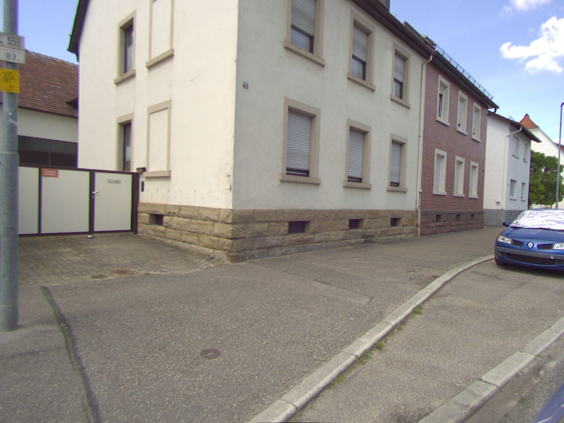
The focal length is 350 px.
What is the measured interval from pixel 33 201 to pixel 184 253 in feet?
13.0

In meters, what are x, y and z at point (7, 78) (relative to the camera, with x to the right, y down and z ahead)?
(-2.49, -1.16, 3.27)

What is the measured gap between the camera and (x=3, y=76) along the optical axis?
3.26m

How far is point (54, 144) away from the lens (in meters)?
22.8

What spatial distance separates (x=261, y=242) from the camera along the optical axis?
762cm

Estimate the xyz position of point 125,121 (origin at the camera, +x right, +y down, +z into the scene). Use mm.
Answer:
(-4841, -2672, 11007)

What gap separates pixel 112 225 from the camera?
382 inches

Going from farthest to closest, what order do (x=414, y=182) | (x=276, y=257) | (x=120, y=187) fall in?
(x=414, y=182)
(x=120, y=187)
(x=276, y=257)

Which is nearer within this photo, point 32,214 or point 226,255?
point 226,255

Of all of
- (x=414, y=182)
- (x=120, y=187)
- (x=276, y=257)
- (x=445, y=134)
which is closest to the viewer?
(x=276, y=257)

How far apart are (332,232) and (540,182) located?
28476 mm

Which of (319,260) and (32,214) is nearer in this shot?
(319,260)

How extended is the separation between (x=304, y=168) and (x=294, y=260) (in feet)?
8.41

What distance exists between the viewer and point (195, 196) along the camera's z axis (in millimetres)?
8076

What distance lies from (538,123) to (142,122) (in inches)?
2398

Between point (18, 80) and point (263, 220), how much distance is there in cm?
496

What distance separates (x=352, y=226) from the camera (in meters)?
10.5

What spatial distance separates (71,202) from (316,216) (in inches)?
244

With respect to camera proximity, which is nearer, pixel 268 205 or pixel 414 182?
pixel 268 205

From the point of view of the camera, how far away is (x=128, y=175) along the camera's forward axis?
9.95 metres

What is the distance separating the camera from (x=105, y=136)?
39.2 feet

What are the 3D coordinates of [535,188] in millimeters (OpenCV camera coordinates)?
(21589, -1852, 29018)

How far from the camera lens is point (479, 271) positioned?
754 centimetres
